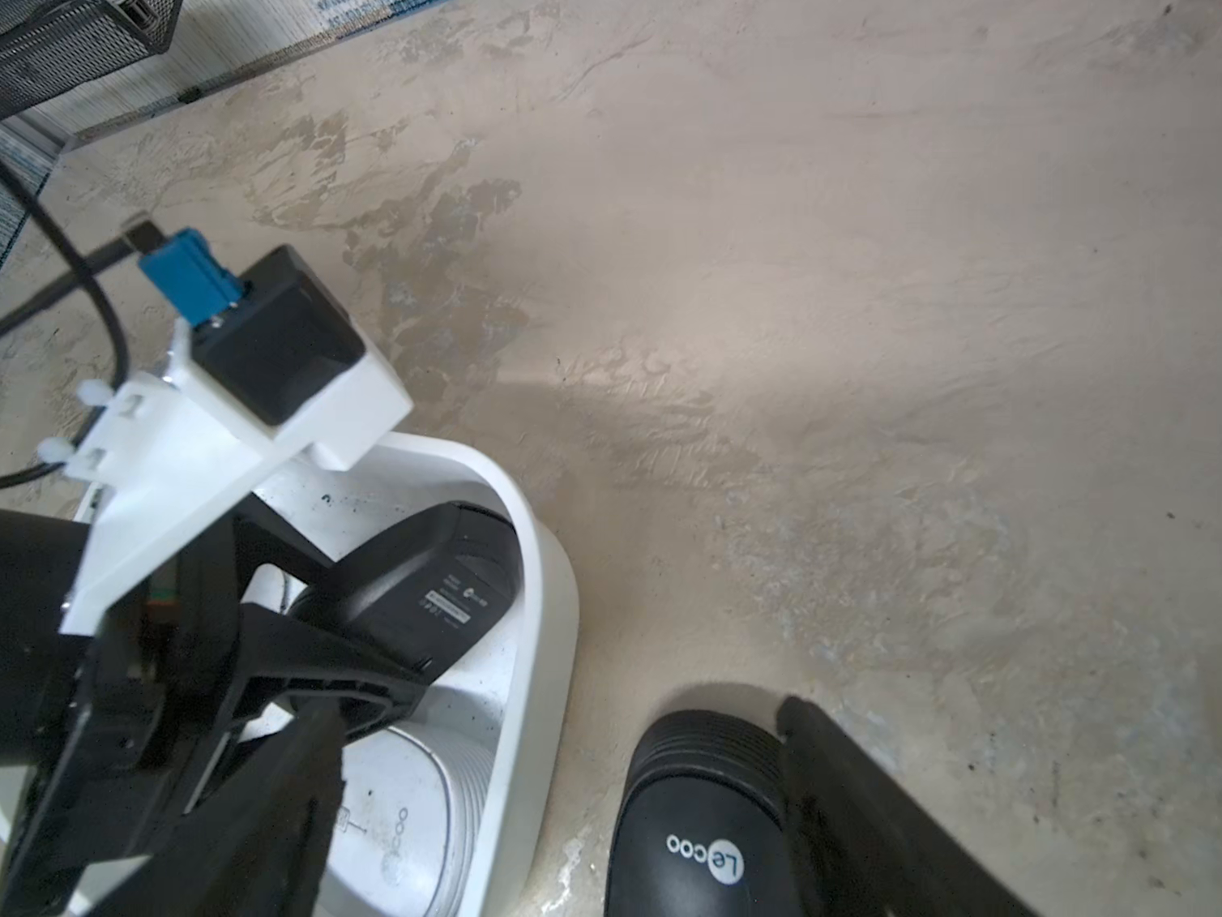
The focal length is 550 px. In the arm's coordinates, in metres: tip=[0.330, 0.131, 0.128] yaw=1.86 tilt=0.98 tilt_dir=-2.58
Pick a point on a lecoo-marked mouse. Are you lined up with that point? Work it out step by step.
Lecoo-marked mouse: at (701, 812)
Where the gripper would land if lowered vertically: (673, 730)
Gap right in the picture ≈ 0.008 m
Gap up in the picture ≈ -0.019 m
Picture right, in the arm's axes = (cos(yaw), sin(yaw)) = (cos(1.86), sin(1.86)) = (-0.285, 0.958)
Picture up, in the arm's axes = (-sin(yaw), cos(yaw)) = (-0.958, -0.285)
Move = gap right × picture right + gap up × picture up = 0.008 × (-0.285, 0.958) + (-0.019) × (-0.958, -0.285) = (0.016, 0.013) m
Goal = tip + move = (0.330, 0.131) + (0.016, 0.013) = (0.346, 0.144) m
Length of the move = √(0.016² + 0.013²) = 0.021 m
Lined up (within 0.02 m)? 0.021 ≥ 0.02, so no
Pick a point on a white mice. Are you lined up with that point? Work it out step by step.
White mice: at (415, 786)
Where the gripper would land if lowered vertically: (673, 730)
Gap right in the picture ≈ -0.088 m
Gap up in the picture ≈ -0.018 m
Picture right, in the arm's axes = (cos(yaw), sin(yaw)) = (cos(1.86), sin(1.86)) = (-0.285, 0.958)
Picture up, in the arm's axes = (-sin(yaw), cos(yaw)) = (-0.958, -0.285)
Move = gap right × picture right + gap up × picture up = -0.088 × (-0.285, 0.958) + (-0.018) × (-0.958, -0.285) = (0.042, -0.079) m
Goal = tip + move = (0.330, 0.131) + (0.042, -0.079) = (0.372, 0.052) m
Length of the move = √(0.042² + (-0.079)²) = 0.089 m
Lined up (within 0.02 m)? 0.089 ≥ 0.02, so no
